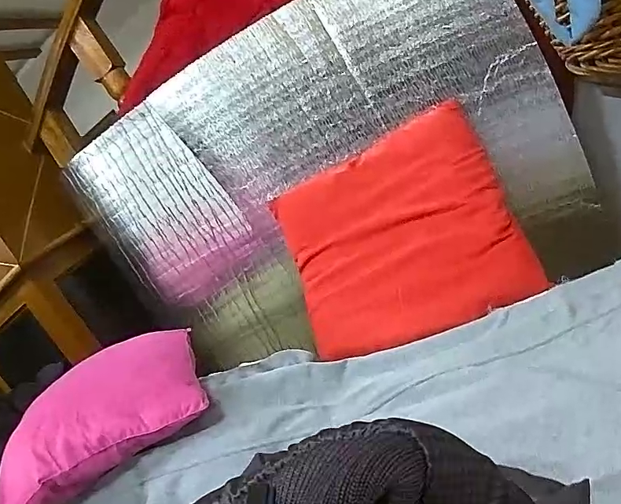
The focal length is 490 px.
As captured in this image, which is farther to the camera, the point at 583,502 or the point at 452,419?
the point at 452,419

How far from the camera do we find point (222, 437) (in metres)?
0.619

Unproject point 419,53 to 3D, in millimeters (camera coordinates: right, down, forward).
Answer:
(192, -365, 806)

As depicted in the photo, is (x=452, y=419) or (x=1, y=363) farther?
(x=1, y=363)

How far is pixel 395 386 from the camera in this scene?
59.2 centimetres

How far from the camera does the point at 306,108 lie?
2.927 feet

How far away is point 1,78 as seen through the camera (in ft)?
3.443

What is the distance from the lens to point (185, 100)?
3.005 ft

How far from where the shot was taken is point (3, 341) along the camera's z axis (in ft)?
3.171

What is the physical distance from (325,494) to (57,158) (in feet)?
3.814

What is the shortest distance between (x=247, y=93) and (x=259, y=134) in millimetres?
88

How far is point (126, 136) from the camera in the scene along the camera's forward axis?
961mm

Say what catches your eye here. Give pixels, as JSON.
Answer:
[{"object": "dark knitted garment", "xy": [484, 483]}]

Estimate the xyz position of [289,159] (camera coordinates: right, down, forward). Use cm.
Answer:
(-3.9, -18.3, 93.8)

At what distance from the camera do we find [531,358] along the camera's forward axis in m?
0.498

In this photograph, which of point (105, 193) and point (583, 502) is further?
point (105, 193)

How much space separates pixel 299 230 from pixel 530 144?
0.466 metres

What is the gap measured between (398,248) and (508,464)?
45.3cm
